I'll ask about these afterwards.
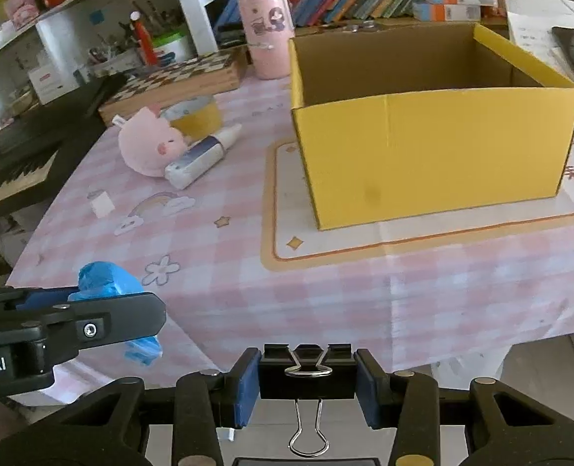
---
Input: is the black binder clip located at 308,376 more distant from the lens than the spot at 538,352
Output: No.
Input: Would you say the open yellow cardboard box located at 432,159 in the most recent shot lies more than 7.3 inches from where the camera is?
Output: Yes.
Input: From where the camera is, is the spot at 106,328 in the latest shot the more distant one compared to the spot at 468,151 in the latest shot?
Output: No.
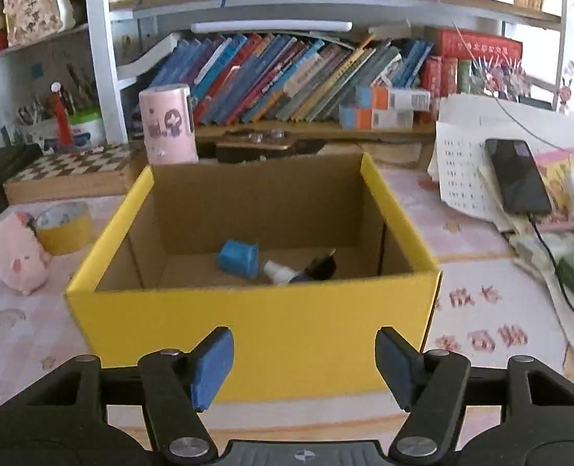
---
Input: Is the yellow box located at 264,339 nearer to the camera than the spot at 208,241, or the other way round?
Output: yellow box located at 264,339
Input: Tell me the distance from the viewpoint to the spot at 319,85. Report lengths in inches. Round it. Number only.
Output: 29
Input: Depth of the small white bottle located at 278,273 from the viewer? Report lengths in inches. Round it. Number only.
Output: 15
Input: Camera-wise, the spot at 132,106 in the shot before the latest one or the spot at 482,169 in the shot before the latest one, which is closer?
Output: spot at 482,169 in the shot before the latest one
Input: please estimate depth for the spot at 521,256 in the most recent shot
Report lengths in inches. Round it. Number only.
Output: 16
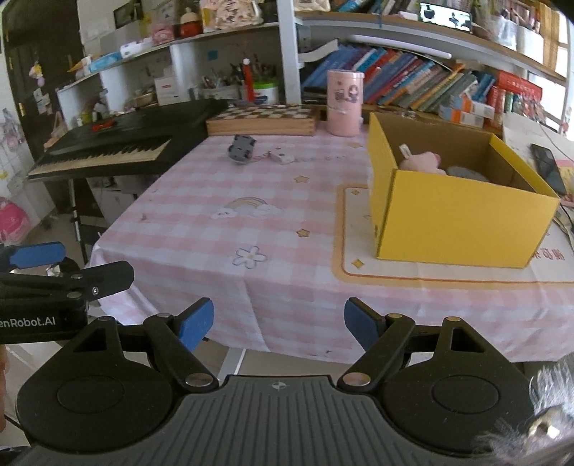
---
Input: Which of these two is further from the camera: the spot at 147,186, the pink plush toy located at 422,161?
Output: spot at 147,186
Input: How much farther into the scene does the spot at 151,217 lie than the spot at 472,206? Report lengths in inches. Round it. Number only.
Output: 7
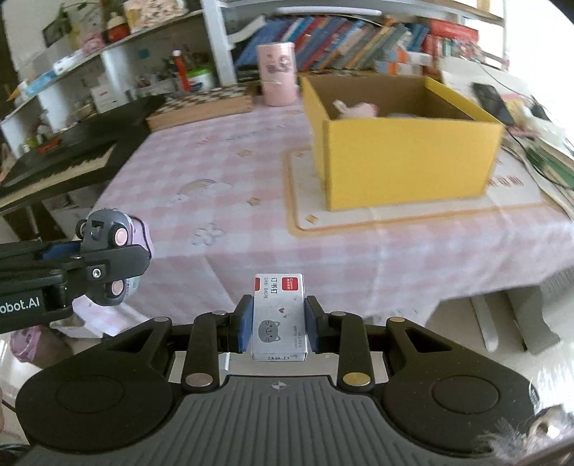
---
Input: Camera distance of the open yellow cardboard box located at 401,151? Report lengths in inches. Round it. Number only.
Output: 10
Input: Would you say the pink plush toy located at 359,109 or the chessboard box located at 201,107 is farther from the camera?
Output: chessboard box
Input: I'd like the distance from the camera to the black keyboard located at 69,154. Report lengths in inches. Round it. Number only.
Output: 24
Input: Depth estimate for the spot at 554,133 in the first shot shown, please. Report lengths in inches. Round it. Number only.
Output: 9
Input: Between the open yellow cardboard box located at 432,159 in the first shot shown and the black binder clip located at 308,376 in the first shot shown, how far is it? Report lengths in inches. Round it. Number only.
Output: 8
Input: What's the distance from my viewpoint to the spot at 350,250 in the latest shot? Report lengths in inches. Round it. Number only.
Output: 11
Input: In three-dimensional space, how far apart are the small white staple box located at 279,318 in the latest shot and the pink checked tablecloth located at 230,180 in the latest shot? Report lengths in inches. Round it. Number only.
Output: 12
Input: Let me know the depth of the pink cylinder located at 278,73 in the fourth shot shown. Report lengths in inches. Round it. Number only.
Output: 21
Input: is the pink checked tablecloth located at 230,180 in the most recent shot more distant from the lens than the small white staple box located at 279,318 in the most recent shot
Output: Yes.
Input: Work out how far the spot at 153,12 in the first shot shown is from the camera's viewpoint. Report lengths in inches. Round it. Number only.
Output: 32
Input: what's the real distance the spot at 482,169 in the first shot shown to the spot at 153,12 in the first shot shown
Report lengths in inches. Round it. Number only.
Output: 36
